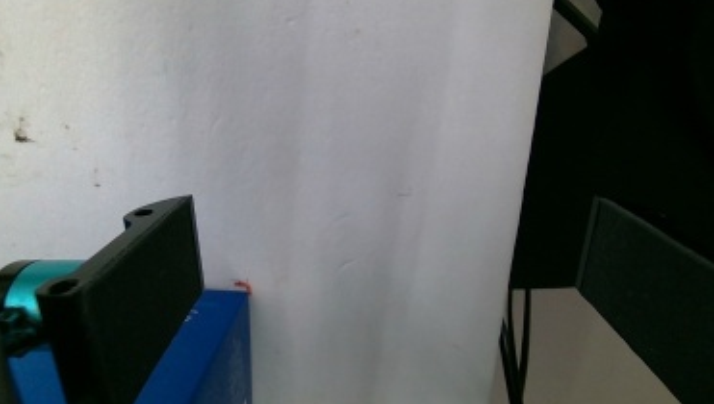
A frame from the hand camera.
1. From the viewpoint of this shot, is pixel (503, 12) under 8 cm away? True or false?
false
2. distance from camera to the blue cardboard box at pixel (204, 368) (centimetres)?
17.2 cm
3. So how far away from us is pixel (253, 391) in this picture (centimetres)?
25.1 cm
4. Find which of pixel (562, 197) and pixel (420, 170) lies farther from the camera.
pixel (562, 197)
